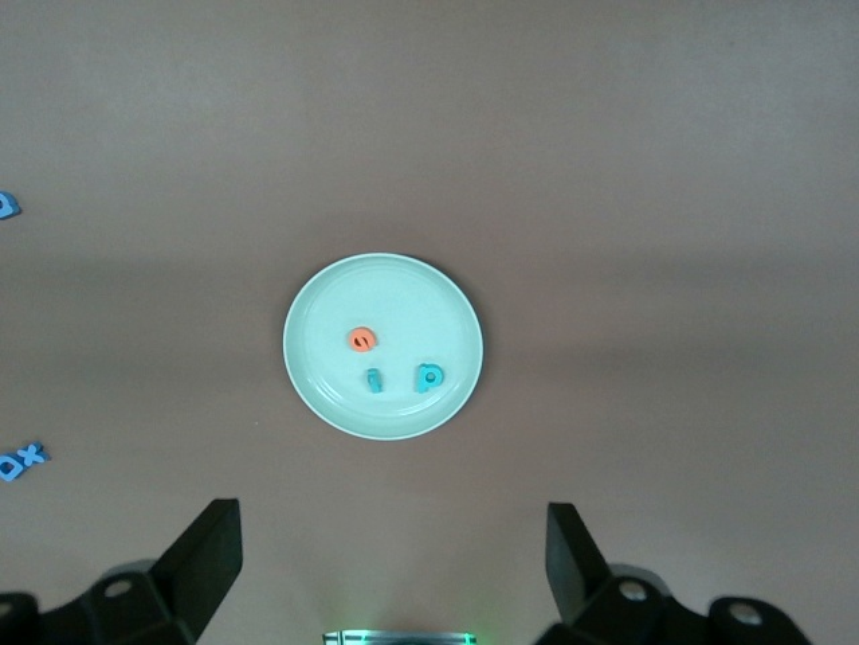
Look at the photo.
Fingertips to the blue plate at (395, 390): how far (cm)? 38.9
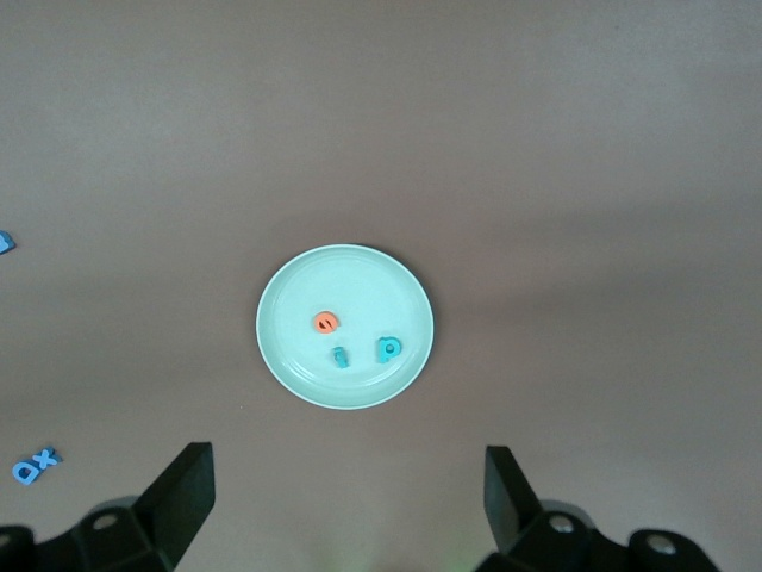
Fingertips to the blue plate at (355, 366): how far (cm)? 38.9
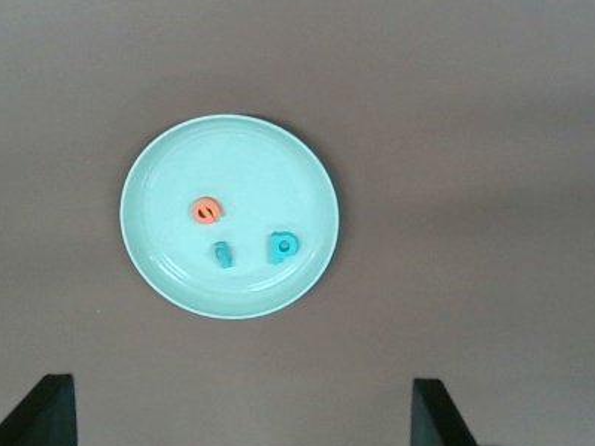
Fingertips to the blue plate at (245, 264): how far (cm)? 39.7
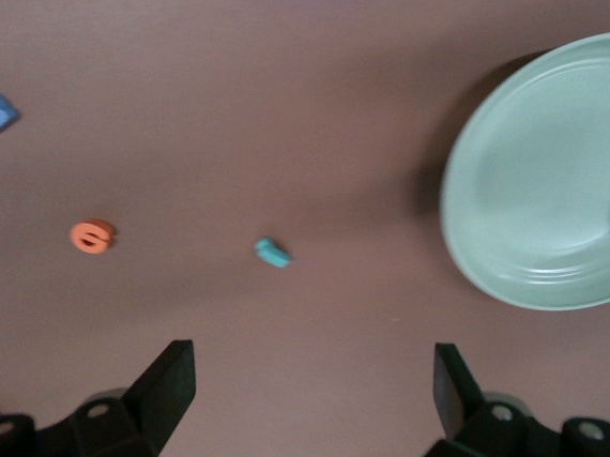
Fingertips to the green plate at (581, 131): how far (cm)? 23.3
